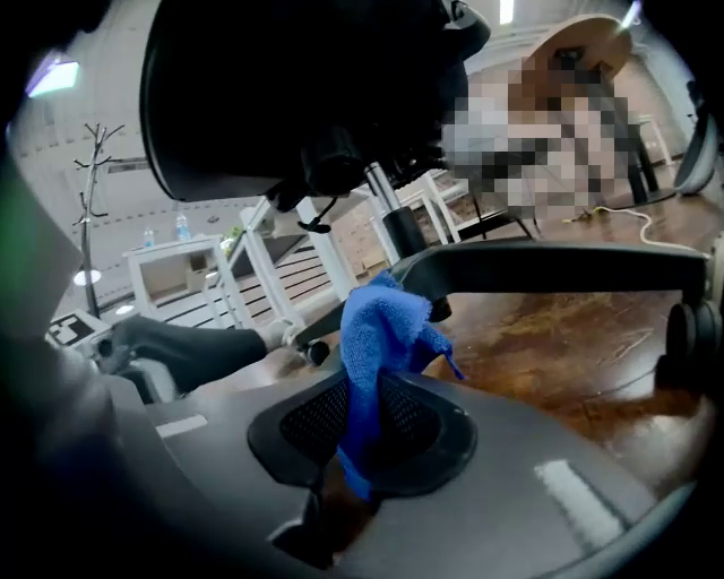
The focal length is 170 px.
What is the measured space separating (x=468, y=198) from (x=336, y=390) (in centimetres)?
283.1

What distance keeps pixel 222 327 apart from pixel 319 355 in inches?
59.23

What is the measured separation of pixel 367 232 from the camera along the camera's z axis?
9.996 feet

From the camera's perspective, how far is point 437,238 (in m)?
2.475

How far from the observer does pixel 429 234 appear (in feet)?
8.260

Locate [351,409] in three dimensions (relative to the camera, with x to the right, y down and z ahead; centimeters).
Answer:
(-0.8, 8.0, 9.4)

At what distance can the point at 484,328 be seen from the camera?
26.3cm

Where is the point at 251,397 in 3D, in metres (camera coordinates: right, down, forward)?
(-0.045, 0.045, 0.054)

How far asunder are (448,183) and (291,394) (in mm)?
2908

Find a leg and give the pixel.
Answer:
(542,266)

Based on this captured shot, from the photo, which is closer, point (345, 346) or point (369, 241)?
point (345, 346)

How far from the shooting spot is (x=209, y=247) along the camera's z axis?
2.694 ft

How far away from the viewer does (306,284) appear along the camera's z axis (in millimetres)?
2954

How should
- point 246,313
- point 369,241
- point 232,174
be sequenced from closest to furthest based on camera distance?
point 232,174
point 246,313
point 369,241

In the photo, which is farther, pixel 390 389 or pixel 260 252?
pixel 260 252

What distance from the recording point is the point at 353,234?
10.431 feet

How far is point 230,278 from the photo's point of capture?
2.900ft
